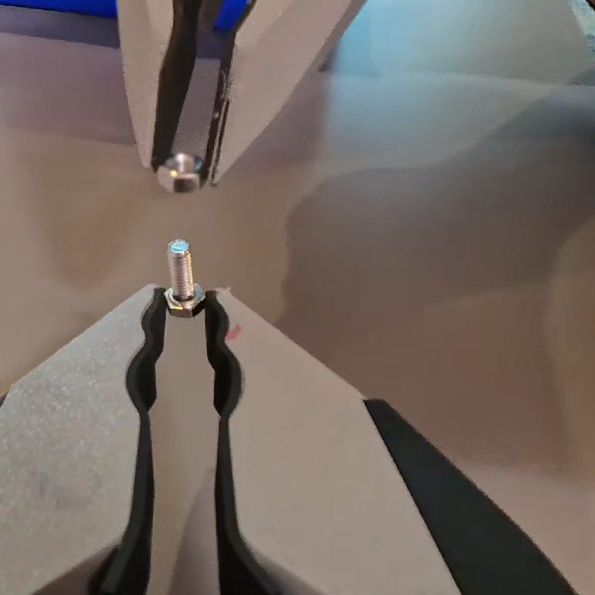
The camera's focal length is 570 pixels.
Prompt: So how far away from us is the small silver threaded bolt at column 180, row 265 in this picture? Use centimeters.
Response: 13.0cm

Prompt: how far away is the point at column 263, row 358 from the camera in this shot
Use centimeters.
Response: 10.5cm

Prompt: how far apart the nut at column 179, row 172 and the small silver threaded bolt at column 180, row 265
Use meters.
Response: 0.022m

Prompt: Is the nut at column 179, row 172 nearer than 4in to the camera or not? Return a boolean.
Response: false

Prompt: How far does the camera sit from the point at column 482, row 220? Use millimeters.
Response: 296mm

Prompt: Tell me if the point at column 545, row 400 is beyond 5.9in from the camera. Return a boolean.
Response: true

